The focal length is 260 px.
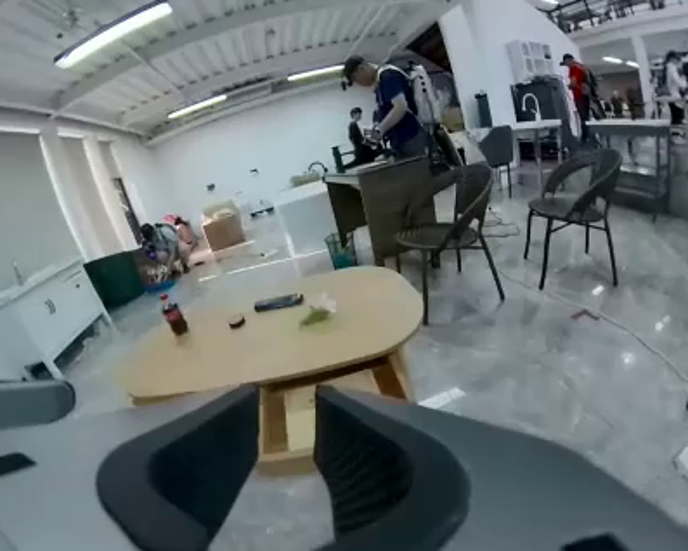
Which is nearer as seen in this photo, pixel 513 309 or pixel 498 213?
pixel 513 309

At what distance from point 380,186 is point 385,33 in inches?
181.01

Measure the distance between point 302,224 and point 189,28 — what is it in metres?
2.732

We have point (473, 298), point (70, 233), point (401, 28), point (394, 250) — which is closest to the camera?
point (473, 298)

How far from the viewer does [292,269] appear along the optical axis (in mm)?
2417

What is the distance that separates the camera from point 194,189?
4646 millimetres

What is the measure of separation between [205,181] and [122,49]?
119.56 inches

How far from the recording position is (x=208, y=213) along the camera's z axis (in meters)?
3.914

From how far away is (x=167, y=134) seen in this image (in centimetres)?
403.0

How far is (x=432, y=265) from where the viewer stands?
1837mm

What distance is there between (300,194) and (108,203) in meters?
3.389

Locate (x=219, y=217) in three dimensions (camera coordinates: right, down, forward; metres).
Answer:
(-1.896, -0.897, 3.661)

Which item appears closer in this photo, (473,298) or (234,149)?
(473,298)

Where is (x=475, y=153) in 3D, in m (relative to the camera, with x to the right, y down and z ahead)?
(1.786, -1.570, 3.209)

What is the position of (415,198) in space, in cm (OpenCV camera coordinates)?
(43.2, -45.4, 154.5)

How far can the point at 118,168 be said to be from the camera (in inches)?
137.67

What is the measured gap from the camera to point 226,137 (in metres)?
4.464

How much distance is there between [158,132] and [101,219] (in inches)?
91.96

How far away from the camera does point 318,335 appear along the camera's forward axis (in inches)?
27.72

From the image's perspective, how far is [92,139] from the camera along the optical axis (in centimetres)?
274.4

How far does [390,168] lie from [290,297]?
3.260 ft

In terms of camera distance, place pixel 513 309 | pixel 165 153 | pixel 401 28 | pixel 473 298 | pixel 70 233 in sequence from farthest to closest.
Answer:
pixel 165 153 → pixel 401 28 → pixel 70 233 → pixel 473 298 → pixel 513 309

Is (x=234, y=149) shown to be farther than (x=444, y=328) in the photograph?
Yes
